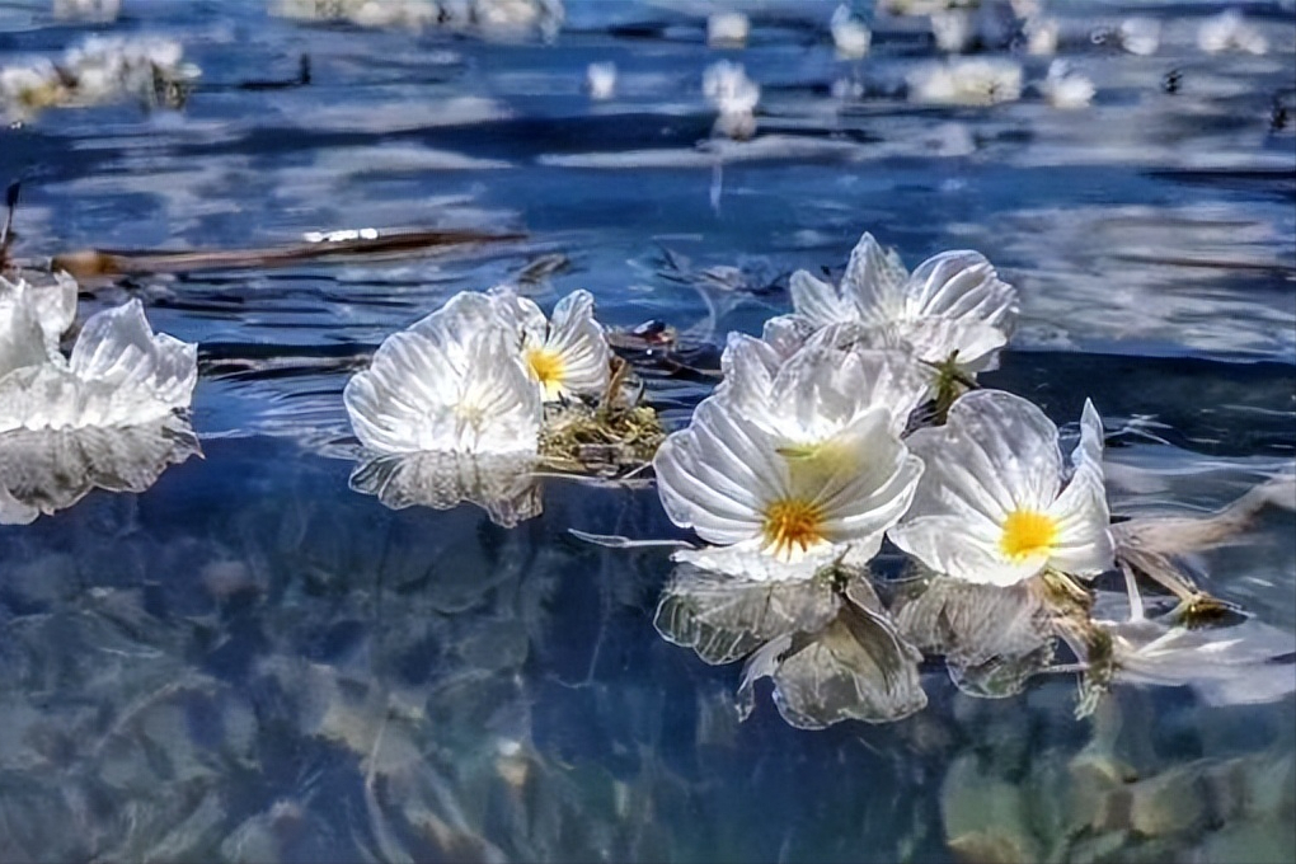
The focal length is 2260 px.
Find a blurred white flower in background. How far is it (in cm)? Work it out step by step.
Pixel: (915, 305)
Edges: (790, 283), (1014, 320)
Size in pixels = √((1014 - 790)² + (320 - 283)²) = 227 px
Actual size ≈ 3.3 cm
Depth = focal length · actual size / size in pixels = 2260 · 3.3 / 227 = 32.9 cm
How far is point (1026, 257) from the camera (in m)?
0.366
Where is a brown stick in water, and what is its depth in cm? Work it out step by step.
Pixel: (264, 257)
Edges: (51, 264), (521, 238)
Size in pixels = √((521 - 51)² + (264 - 238)²) = 471 px
Actual size ≈ 7.8 cm
Depth = focal length · actual size / size in pixels = 2260 · 7.8 / 471 = 37.4 cm
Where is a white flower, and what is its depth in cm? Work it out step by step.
Pixel: (783, 491)
Edges: (658, 488), (912, 493)
Size in pixels = √((912 - 658)² + (493 - 488)²) = 254 px
Actual size ≈ 3.1 cm
Depth = focal length · actual size / size in pixels = 2260 · 3.1 / 254 = 27.6 cm
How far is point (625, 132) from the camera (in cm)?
37.0
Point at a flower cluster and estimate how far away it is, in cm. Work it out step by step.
Pixel: (864, 451)
Edges: (677, 432), (1098, 451)
Size in pixels = √((1098 - 677)² + (451 - 432)²) = 421 px
Actual size ≈ 5.1 cm
Depth = focal length · actual size / size in pixels = 2260 · 5.1 / 421 = 27.4 cm
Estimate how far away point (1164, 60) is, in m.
0.362
